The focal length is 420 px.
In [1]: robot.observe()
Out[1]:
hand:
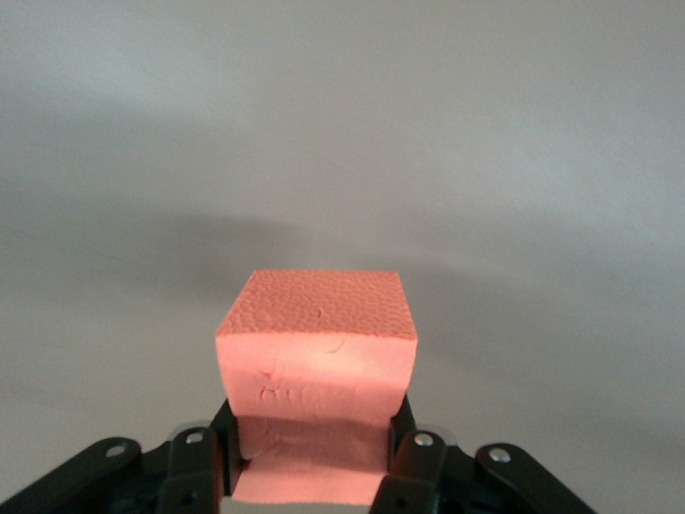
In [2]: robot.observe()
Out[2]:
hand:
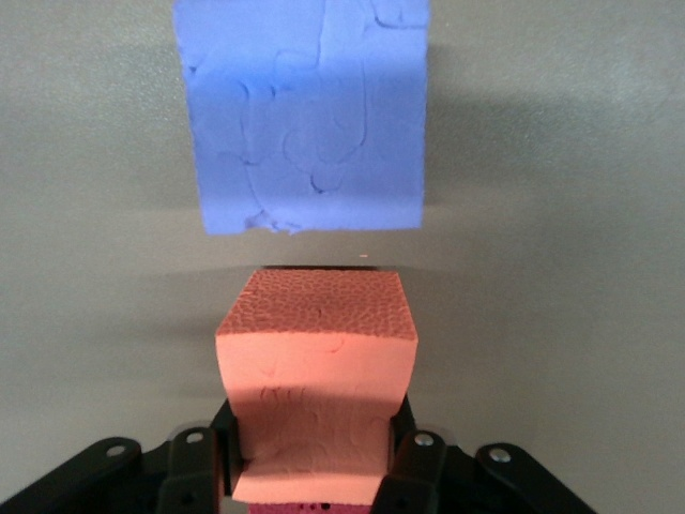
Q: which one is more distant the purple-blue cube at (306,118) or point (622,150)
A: point (622,150)
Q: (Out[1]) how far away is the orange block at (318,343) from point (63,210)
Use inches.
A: 10.9
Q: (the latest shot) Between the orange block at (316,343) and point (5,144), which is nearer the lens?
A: orange block at (316,343)
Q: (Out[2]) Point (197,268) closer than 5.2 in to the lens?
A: No
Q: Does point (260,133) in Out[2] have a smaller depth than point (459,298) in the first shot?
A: Yes
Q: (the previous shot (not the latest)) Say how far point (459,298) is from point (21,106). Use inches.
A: 13.5
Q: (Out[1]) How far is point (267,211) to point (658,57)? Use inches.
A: 11.4
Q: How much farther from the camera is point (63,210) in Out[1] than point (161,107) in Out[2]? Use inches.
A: 5.8
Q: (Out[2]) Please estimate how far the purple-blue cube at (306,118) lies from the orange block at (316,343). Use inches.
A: 2.5
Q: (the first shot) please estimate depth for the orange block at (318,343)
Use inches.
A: 4.9
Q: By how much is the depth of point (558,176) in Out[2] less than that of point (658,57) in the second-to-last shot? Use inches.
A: 4.2
